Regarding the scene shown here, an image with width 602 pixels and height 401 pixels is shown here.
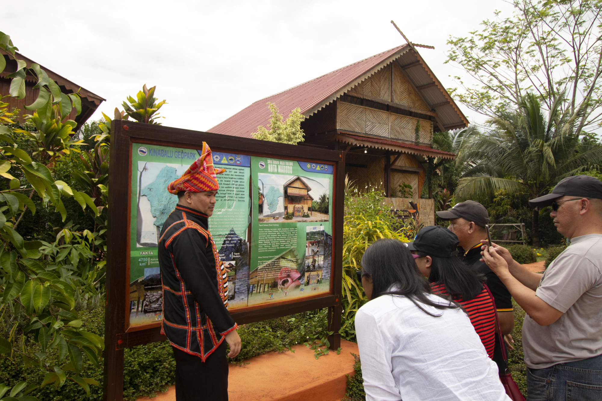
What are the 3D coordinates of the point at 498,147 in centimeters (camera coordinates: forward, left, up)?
(1750, -904, 241)

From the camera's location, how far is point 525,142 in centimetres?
1666

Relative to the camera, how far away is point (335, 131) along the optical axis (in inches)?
469

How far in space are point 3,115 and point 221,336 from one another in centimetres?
396

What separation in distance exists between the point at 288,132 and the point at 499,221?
14.1 meters

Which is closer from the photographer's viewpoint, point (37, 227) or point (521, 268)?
point (521, 268)

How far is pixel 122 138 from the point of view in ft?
8.41

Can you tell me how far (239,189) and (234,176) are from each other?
12cm

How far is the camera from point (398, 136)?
1433cm

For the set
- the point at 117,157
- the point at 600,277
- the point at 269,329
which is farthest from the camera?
the point at 269,329

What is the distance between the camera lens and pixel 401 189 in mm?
15242

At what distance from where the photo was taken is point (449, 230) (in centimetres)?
250

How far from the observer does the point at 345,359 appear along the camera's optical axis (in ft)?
13.1

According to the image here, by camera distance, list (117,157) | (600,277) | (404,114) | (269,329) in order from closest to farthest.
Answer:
1. (600,277)
2. (117,157)
3. (269,329)
4. (404,114)

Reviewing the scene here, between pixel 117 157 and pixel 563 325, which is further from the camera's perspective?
pixel 117 157

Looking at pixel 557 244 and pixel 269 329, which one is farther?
pixel 557 244

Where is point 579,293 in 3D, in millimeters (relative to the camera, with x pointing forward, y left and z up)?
(1916, -1394, -464)

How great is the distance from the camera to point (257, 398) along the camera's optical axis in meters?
3.13

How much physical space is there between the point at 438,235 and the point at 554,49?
2307cm

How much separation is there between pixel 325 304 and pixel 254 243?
1.14 metres

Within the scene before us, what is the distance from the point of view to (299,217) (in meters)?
3.67

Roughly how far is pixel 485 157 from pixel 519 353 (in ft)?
51.5

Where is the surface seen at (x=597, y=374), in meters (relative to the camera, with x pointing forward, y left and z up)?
(1.93, -1.49, -0.88)
